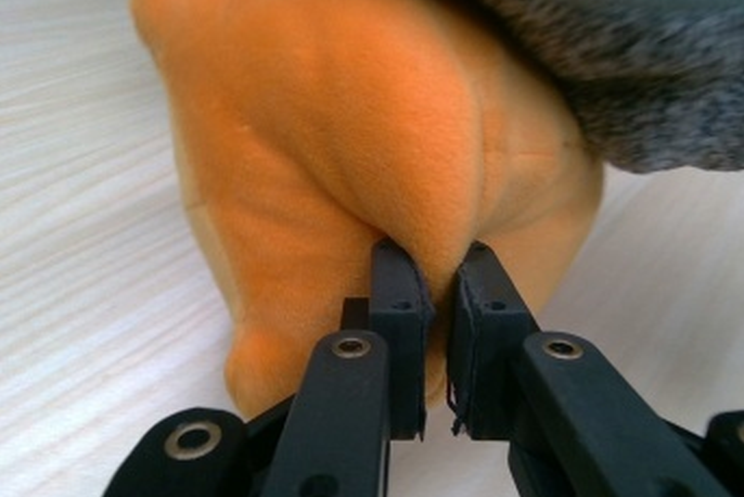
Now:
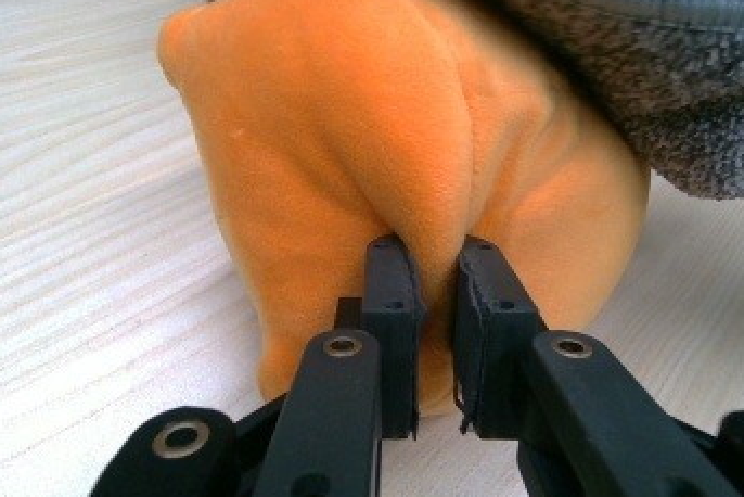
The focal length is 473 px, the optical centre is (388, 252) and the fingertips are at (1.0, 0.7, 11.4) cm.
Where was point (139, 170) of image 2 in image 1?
[108, 220]
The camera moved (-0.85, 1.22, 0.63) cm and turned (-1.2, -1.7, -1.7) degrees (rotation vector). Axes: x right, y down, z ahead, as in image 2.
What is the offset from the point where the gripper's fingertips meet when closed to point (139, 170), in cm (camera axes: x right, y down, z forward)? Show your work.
Same point in image 1: (108, 220)
Lens distortion: small
Corrected for the turn = (108, 220) rotated by (1.2, 1.7, 1.7) degrees = (127, 203)
Parallax in y = 203 - 170 = 33 px
Pixels from centre = 203 - 252 = -49 px
Depth = (focal length · move down - pixels from centre · move ahead) / parallax = (473 · 1.22 - (-49) · 0.63) / 33 = (577.06 - (-30.87)) / 33 = 607.93 / 33 = 18.4 cm
Right of the camera = (x - centre x) · depth / focal length = (139 - 388) · 18.4 / 473 = -9.7 cm
Down from the camera = (y - centre y) · depth / focal length = (170 - 252) · 18.4 / 473 = -3.2 cm
From the fingertips = (right, down, depth) - fingertips = (-9.7, -3.2, 18.4) - (1.0, 0.7, 11.4) = (-10.7, -3.9, 7.0) cm
Between the fingers? no
